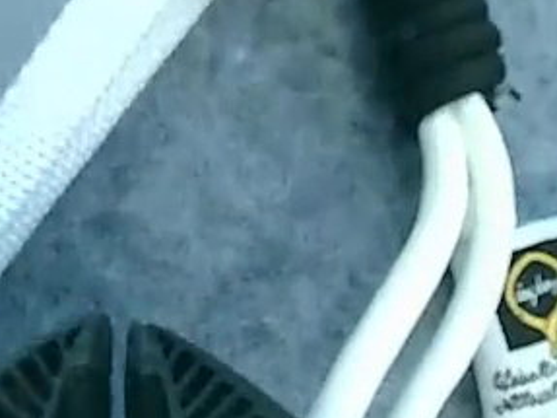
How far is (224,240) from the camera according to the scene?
136 millimetres

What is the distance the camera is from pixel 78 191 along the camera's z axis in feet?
0.441

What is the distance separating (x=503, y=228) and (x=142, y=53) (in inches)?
2.39

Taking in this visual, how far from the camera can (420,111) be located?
137 millimetres

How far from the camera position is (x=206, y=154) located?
0.452 ft

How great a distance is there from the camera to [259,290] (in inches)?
5.36

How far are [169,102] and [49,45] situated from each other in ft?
0.109

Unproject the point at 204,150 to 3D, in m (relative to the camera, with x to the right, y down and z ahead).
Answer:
(-0.012, -0.009, 0.138)

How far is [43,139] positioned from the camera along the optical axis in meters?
0.107

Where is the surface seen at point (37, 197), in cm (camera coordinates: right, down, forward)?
(-3.1, -0.1, 11.1)

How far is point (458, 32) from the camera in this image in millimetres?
133

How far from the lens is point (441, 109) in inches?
5.33

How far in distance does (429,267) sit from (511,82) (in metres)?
0.034

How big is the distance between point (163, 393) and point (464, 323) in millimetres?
48

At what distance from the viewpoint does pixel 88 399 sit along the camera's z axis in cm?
11.3

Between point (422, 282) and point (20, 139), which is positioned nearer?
point (20, 139)

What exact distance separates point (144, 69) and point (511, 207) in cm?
5.9

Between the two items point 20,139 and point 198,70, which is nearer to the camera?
point 20,139

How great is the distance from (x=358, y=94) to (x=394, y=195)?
0.056 feet

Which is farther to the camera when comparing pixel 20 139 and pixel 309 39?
pixel 309 39

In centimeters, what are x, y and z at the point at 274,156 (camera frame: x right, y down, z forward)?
(-0.1, -0.8, 13.9)
